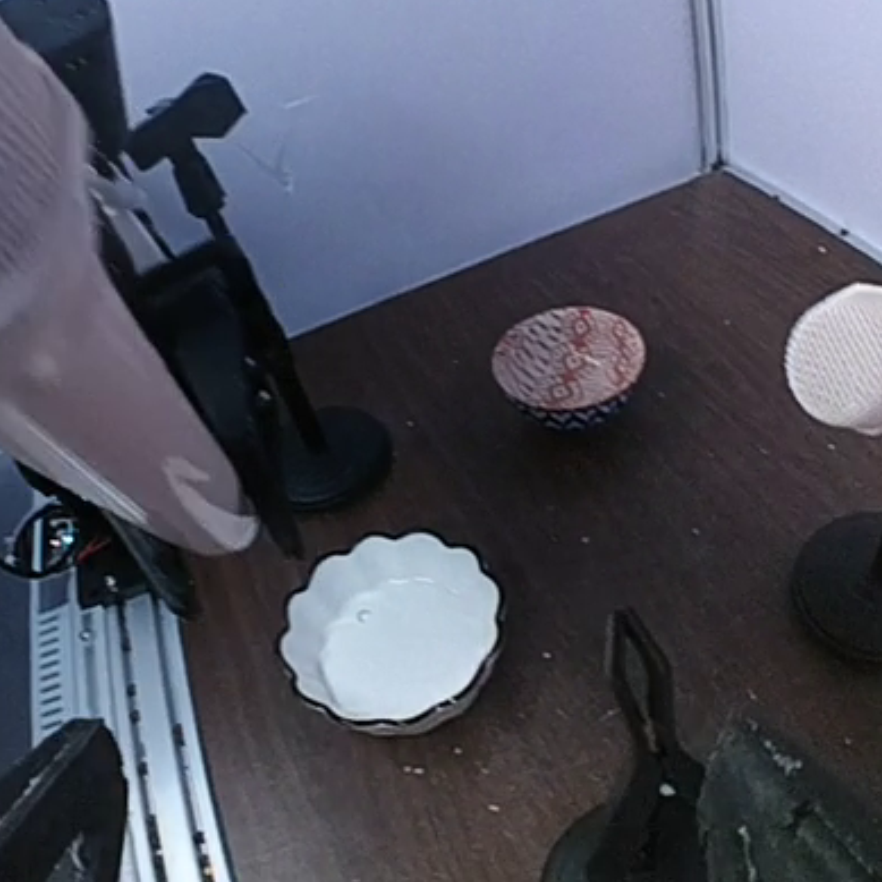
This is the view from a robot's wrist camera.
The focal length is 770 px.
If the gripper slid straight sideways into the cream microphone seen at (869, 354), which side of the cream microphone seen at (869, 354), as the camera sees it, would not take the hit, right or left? Right.
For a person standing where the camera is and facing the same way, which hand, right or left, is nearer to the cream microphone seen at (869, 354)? Right.
